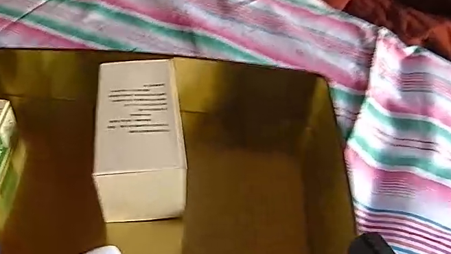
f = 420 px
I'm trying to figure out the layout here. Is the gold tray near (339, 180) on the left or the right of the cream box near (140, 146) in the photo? right
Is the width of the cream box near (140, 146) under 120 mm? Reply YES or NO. YES.
